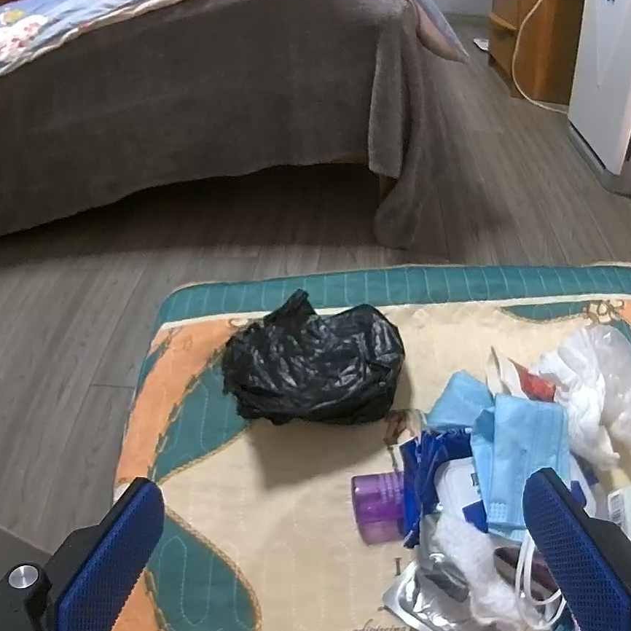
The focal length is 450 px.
Depth comparison between the grey blanket at <307, 71> and the black bag at <299, 363>: which is farther?
A. the grey blanket
B. the black bag
A.
Would you mind estimating how wide the black bag at <299, 363> is?
A. 15.7 in
B. 5.4 in
C. 3.1 in
D. 9.2 in
B.
